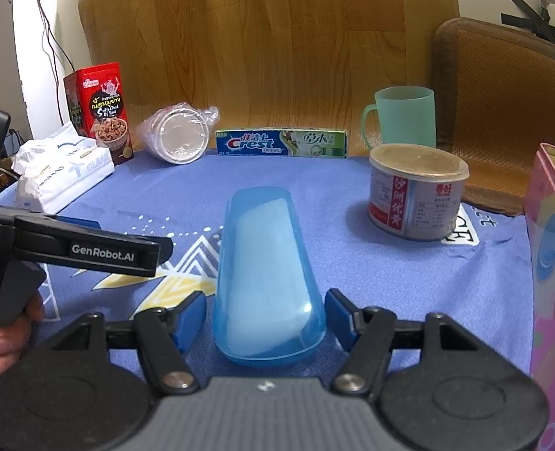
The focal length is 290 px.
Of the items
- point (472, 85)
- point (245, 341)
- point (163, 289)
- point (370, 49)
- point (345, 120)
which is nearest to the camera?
point (245, 341)

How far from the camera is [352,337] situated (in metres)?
0.091

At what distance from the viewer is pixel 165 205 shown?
0.293 meters

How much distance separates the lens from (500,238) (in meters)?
0.193

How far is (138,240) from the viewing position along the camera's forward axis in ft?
0.516

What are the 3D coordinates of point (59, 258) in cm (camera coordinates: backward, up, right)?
(-11.7, -1.7, -11.0)

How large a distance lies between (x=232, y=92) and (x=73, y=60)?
501 mm

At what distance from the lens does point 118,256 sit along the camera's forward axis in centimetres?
14.7

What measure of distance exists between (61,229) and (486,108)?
19.49 inches

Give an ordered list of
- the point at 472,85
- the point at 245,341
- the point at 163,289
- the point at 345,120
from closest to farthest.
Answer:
the point at 245,341 → the point at 163,289 → the point at 472,85 → the point at 345,120

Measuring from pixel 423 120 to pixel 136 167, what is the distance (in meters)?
0.419

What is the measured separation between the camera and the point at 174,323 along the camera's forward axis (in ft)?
0.294

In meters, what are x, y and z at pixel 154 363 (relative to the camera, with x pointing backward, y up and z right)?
(-0.061, -0.034, -0.030)

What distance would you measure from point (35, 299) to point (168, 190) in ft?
0.710

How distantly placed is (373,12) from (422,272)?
0.387 m

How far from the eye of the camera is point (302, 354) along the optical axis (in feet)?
0.356

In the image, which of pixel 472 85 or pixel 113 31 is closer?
pixel 472 85

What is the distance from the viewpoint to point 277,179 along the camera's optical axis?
33.2 cm

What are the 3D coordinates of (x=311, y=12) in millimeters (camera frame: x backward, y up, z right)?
(-365, 332, 58)

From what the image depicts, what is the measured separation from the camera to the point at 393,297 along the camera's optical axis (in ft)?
0.535

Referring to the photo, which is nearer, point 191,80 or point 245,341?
point 245,341

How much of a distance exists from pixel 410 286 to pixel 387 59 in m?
0.366

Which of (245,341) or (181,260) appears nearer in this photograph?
(245,341)
